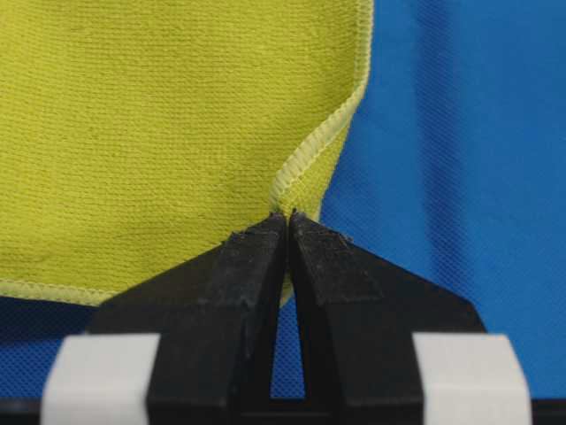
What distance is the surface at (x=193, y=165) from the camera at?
7.4 inches

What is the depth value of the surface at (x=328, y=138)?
6.9 inches

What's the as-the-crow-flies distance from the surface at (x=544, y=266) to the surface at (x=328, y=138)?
3.6 inches

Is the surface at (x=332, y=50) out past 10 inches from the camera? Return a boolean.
false

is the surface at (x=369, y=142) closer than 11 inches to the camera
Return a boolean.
true

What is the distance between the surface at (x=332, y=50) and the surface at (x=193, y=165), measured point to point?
2.5 inches

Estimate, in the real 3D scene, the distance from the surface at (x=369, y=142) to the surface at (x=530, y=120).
2.6 inches

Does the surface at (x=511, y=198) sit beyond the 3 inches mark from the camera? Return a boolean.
true

